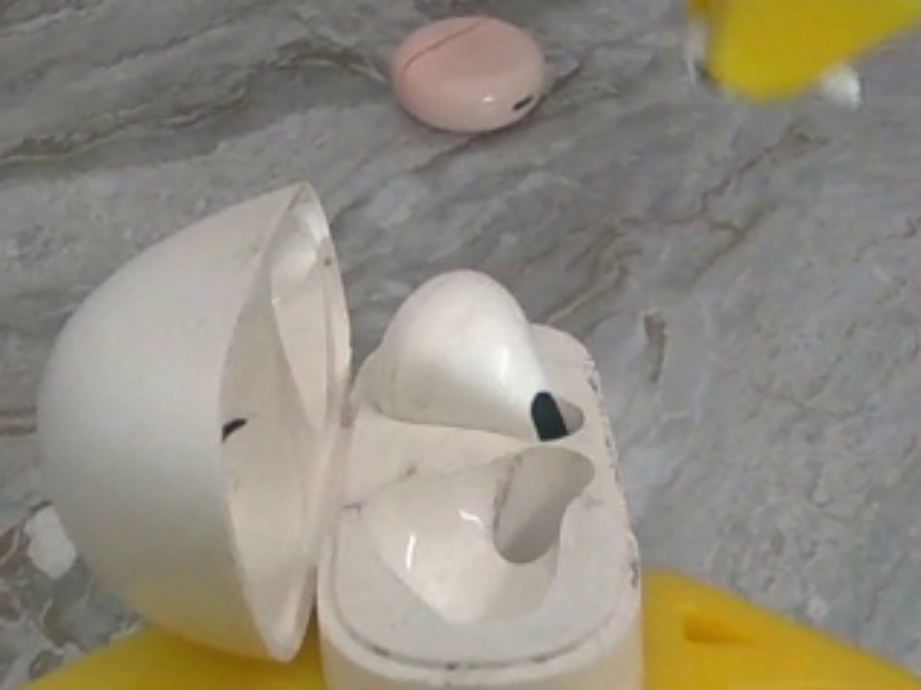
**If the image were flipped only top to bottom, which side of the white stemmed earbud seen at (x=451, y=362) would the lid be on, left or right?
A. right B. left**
B

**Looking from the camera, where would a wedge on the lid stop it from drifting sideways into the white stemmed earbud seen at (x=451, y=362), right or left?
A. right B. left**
A

